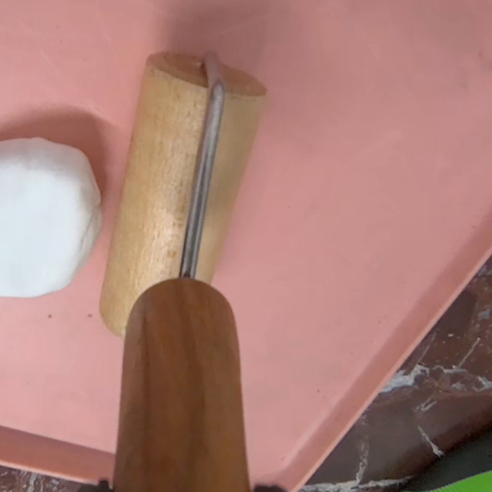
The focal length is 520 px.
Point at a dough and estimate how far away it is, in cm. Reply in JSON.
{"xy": [17, 206], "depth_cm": 18.5}
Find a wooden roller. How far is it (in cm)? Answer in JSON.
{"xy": [150, 225], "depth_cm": 16.4}
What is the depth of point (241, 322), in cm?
24.4
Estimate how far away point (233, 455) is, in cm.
8.6
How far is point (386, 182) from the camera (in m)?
0.22
